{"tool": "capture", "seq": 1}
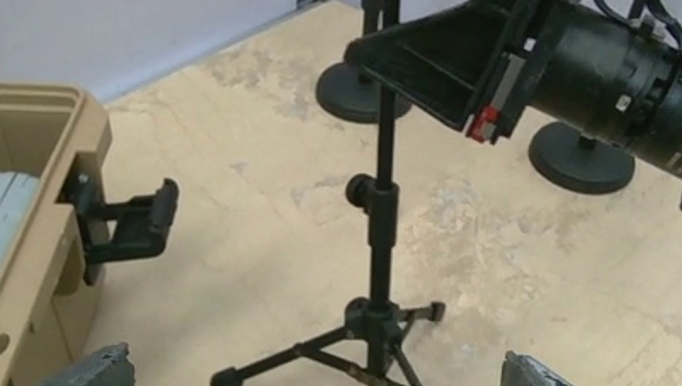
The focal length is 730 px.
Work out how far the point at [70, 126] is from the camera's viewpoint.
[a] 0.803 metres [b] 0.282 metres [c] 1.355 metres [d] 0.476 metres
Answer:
d
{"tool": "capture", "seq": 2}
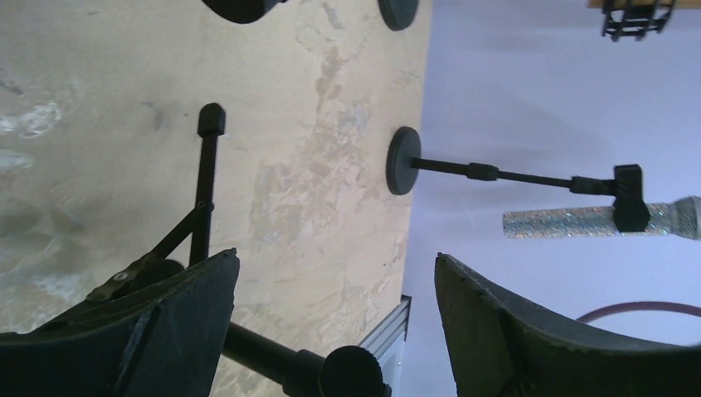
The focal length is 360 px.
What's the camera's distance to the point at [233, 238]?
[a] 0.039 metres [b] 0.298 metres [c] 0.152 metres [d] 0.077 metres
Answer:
b
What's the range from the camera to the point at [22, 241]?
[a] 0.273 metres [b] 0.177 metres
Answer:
b
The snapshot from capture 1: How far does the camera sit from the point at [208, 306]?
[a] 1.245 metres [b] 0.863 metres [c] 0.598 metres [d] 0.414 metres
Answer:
c
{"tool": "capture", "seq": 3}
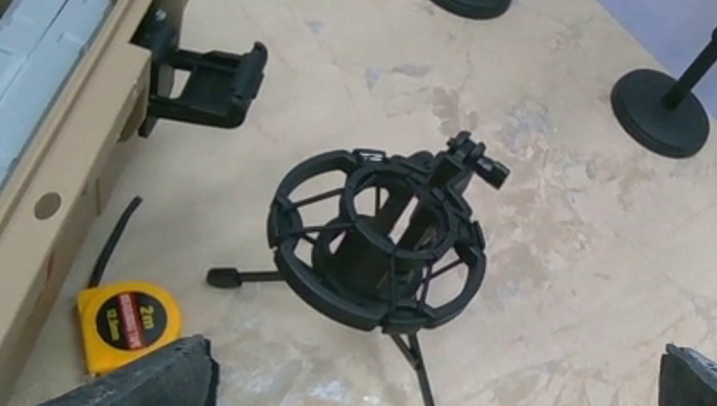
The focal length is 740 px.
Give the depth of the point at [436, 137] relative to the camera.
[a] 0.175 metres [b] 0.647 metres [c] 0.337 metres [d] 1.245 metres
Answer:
b
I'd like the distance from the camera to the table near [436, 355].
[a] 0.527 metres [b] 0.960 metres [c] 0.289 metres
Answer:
a
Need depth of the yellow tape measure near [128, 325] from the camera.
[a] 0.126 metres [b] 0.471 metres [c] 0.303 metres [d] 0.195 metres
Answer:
b
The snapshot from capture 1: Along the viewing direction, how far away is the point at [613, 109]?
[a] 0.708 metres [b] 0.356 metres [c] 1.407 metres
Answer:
b
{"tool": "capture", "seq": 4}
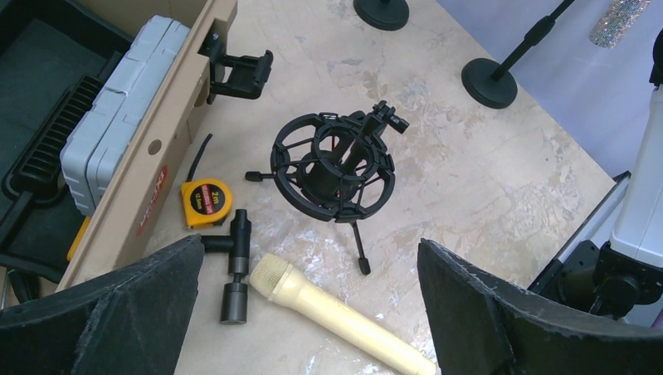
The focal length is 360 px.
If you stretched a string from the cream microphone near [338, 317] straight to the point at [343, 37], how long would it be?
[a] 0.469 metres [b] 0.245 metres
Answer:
a
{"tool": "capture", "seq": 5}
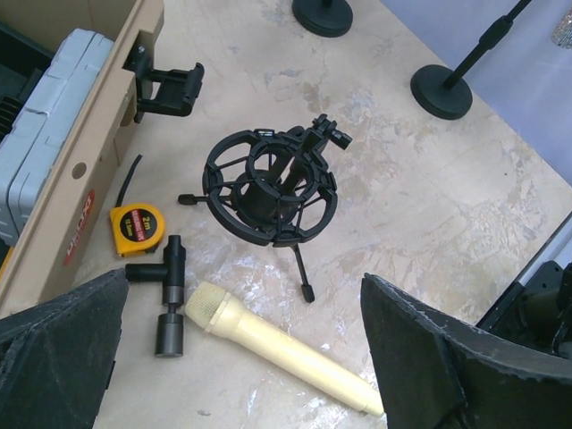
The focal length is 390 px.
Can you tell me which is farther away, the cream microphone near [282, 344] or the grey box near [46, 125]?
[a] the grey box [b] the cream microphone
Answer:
b
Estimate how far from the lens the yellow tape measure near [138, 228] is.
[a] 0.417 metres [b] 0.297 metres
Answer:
a
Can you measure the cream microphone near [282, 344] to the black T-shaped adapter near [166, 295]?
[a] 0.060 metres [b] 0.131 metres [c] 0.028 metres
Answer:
b
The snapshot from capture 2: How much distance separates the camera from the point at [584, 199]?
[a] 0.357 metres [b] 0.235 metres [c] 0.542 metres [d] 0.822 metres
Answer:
c
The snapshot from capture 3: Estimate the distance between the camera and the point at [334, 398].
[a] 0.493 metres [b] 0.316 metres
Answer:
a
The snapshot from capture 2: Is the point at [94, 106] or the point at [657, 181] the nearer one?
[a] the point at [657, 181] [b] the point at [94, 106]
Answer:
b
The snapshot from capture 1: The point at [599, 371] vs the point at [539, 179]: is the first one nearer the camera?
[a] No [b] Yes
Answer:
b
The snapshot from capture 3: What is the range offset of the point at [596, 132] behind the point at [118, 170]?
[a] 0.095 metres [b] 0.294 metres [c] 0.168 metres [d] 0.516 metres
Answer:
c
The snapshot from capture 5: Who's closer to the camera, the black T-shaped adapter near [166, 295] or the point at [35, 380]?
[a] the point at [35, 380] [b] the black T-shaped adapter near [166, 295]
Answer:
a
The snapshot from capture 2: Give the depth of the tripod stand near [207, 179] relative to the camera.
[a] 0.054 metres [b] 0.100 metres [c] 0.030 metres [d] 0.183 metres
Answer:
d
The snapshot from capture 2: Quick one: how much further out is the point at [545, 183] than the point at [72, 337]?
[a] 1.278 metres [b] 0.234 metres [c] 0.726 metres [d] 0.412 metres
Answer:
d
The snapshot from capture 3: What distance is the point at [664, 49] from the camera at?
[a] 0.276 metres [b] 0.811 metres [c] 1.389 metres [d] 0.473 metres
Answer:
b
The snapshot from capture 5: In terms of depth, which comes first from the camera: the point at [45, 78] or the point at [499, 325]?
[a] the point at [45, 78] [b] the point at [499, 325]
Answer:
a
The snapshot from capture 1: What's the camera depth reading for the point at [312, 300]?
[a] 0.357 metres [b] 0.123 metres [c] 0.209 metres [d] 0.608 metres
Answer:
d
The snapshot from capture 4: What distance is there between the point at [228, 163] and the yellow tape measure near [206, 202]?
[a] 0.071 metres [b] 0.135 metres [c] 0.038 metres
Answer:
a
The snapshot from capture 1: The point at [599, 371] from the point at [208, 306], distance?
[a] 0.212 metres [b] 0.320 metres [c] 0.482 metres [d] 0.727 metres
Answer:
b
